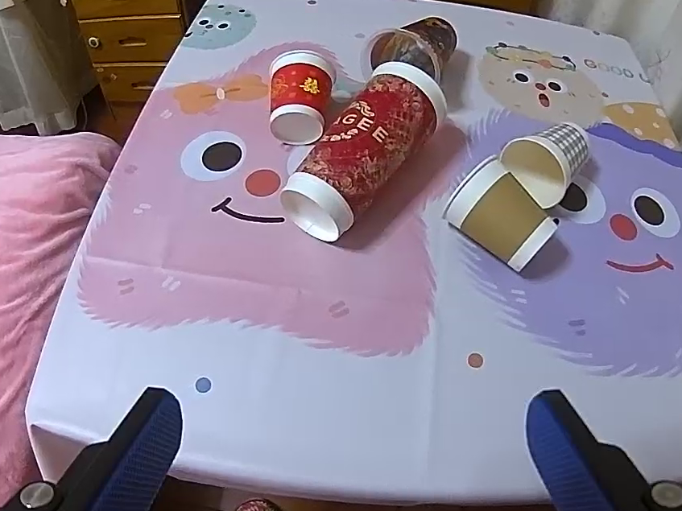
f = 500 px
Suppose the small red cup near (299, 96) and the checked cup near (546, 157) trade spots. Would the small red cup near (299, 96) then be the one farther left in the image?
No
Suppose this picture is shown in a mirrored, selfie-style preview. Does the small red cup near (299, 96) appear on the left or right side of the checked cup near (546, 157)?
Right
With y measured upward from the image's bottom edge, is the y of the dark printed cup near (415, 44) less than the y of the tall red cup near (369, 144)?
No
